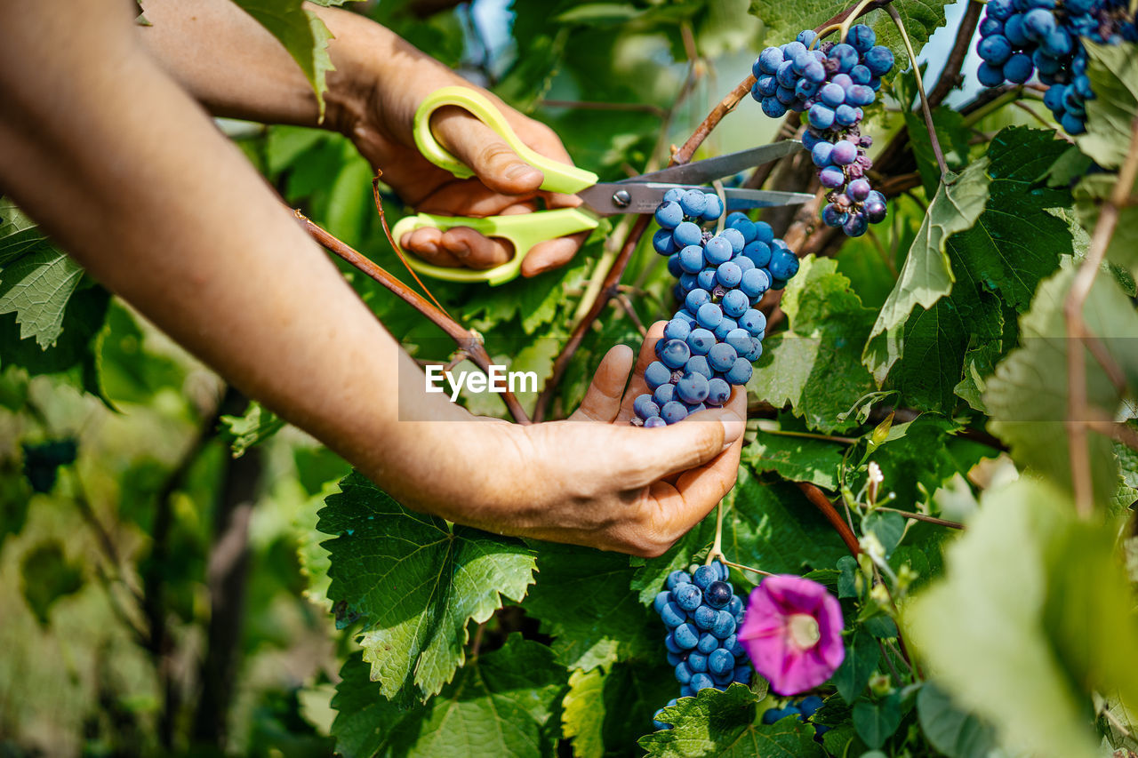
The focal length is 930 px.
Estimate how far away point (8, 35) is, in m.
0.275
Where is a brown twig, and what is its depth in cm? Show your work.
Location: (417, 304)
Endpoints: (293, 211), (528, 416)
Apparent size = √((528 - 293)² + (416 - 211)²) = 312 px
Physical size ≈ 14.7 cm
Depth = focal length · physical size / apparent size = 930 · 14.7 / 312 = 43.8 cm
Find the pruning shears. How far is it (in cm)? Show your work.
Location: (569, 182)
Endpoints: (391, 230), (812, 195)
Apparent size = √((812 - 391)² + (230 - 195)²) = 422 px
Physical size ≈ 22.3 cm
Depth = focal length · physical size / apparent size = 930 · 22.3 / 422 = 49.1 cm
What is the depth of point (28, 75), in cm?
27.9
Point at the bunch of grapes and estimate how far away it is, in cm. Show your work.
Location: (710, 305)
Endpoints: (685, 417), (722, 203)
Apparent size = √((722 - 685)² + (417 - 203)²) = 217 px
Physical size ≈ 9.9 cm
Depth = focal length · physical size / apparent size = 930 · 9.9 / 217 = 42.4 cm
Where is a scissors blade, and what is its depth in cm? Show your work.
Location: (654, 194)
Endpoints: (577, 195), (812, 198)
Apparent size = √((812 - 577)² + (198 - 195)²) = 235 px
Physical size ≈ 12.2 cm
Depth = focal length · physical size / apparent size = 930 · 12.2 / 235 = 48.3 cm
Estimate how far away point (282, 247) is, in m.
0.324
